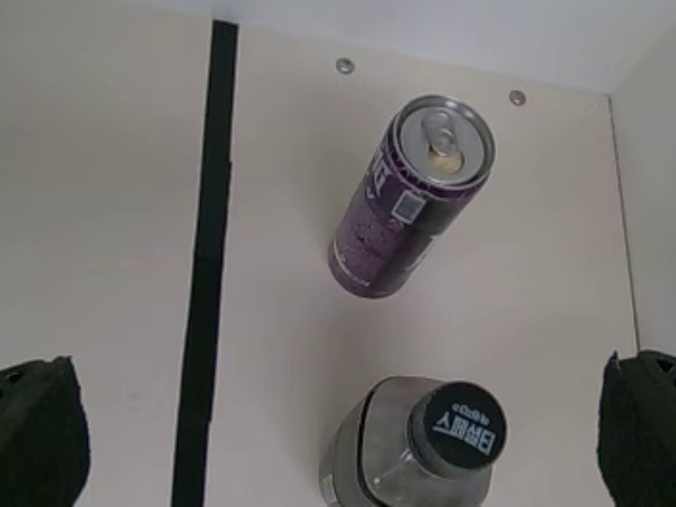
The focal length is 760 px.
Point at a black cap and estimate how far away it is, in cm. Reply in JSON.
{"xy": [458, 419], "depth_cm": 31.9}
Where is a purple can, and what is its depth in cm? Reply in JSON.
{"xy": [431, 160], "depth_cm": 37.7}
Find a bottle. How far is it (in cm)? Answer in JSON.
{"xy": [410, 458], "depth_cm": 33.2}
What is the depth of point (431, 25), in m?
0.56
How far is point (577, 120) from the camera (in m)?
0.61
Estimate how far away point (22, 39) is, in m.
0.49
